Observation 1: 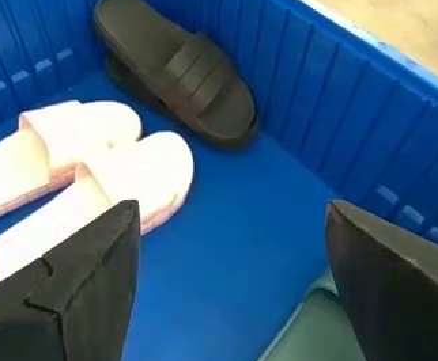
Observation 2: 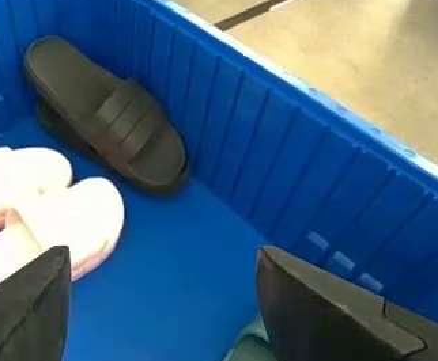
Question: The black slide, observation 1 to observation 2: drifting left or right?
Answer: left

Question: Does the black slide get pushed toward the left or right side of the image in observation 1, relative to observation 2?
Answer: right

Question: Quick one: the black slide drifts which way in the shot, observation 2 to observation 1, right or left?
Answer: right

